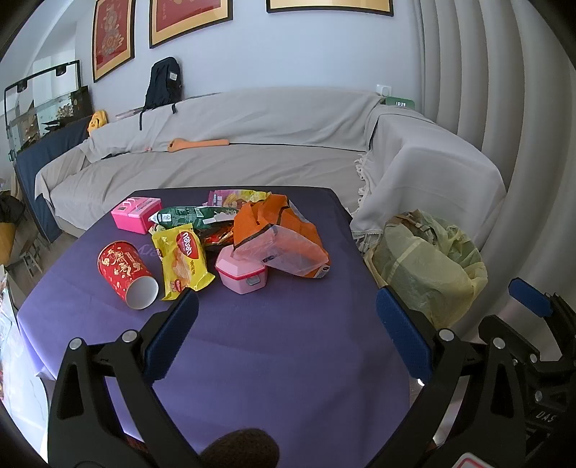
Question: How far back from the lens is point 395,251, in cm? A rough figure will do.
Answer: about 32 cm

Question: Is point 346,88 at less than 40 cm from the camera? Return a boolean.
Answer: false

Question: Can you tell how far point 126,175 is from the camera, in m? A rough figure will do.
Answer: about 0.87 m

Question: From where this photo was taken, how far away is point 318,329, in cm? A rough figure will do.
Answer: about 22 cm

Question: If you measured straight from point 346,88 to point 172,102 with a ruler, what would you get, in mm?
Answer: about 1056 mm

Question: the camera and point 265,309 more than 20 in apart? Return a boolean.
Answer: false

